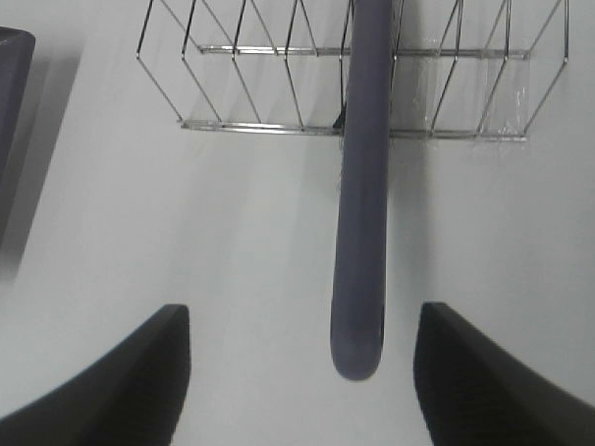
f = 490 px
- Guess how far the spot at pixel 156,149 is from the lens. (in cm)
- roughly 44.4 centimeters
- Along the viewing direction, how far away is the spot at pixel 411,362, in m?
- roughly 0.372 meters
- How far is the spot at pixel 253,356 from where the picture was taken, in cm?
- roughly 38.8 centimeters
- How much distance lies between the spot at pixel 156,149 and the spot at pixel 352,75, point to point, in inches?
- roughly 8.1 inches
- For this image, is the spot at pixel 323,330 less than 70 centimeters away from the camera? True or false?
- true
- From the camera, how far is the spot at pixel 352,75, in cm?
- roughly 32.4 centimeters
